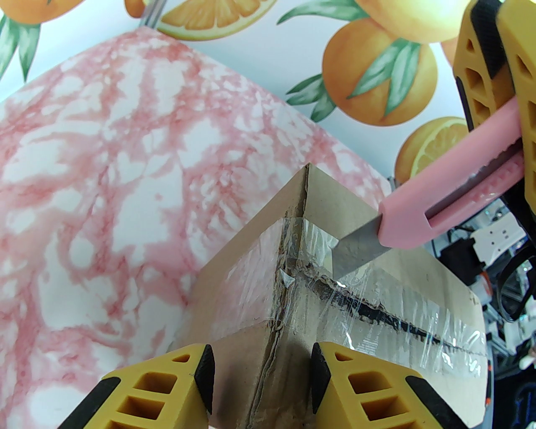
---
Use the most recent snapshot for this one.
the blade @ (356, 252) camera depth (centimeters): 8.9
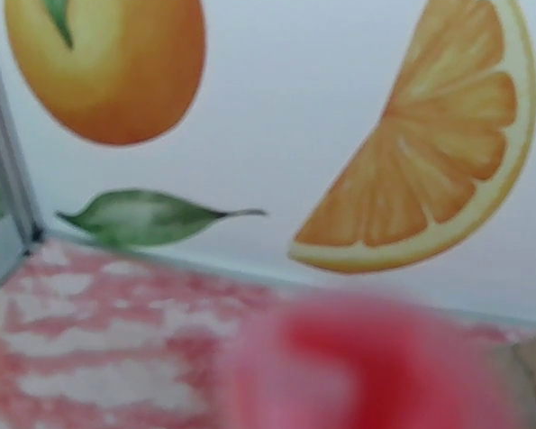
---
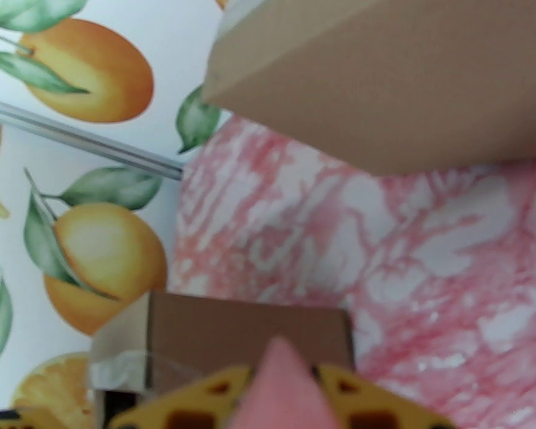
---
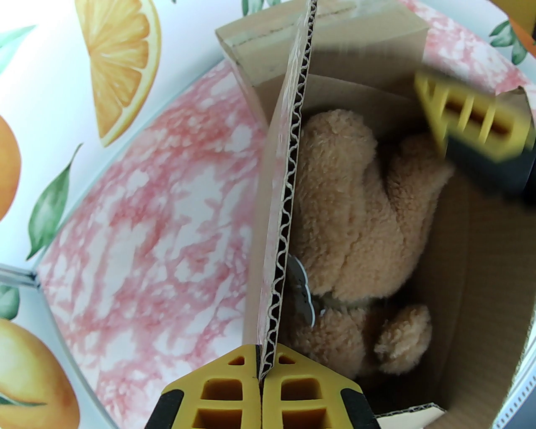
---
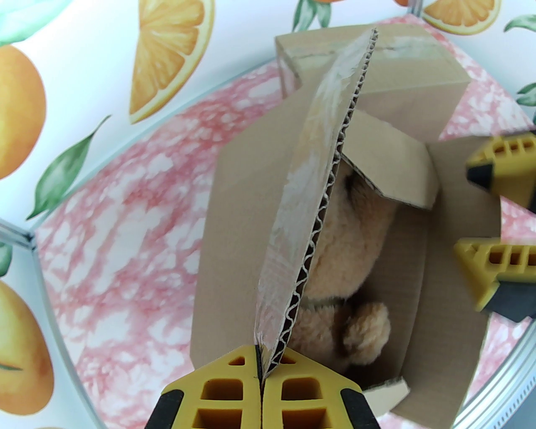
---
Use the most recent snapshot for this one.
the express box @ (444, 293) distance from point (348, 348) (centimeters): 8.0
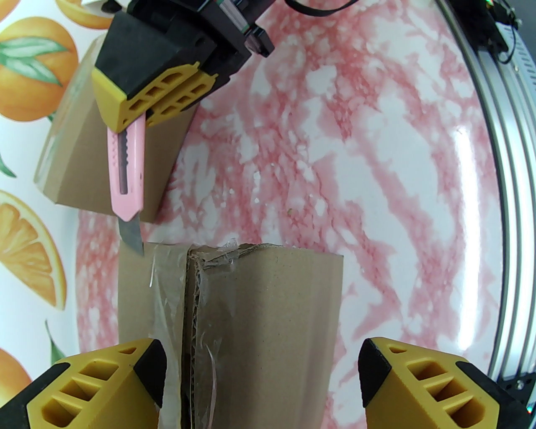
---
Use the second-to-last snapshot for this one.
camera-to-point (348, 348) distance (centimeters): 17.8
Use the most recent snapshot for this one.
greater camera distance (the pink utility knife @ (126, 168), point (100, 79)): pink utility knife @ (126, 168)
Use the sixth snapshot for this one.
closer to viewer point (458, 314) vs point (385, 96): point (458, 314)
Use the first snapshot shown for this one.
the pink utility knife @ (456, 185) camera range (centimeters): 6.4
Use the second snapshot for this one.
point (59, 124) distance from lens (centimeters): 68.2
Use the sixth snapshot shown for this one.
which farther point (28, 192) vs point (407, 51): point (28, 192)
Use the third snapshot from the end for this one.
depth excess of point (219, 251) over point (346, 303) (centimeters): 19.8
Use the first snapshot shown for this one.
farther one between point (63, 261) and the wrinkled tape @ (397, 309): point (63, 261)
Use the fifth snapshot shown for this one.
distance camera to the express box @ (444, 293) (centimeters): 16.0
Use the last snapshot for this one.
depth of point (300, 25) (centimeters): 34.4
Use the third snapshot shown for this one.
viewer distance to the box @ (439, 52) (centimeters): 14.3
